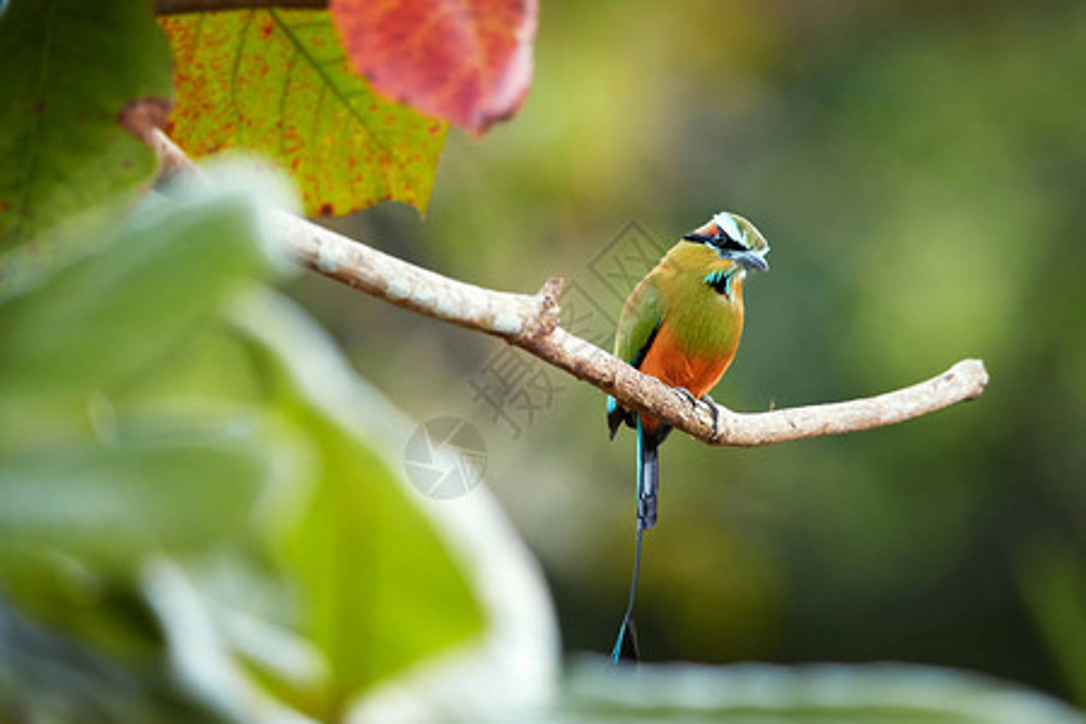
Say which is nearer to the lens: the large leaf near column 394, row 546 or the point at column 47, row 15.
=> The large leaf near column 394, row 546
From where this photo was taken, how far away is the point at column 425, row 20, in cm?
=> 124.7 cm
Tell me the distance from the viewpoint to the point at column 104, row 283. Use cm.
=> 107.5 cm
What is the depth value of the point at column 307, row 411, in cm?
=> 108.5 cm
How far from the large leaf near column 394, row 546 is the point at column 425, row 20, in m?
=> 0.331 m
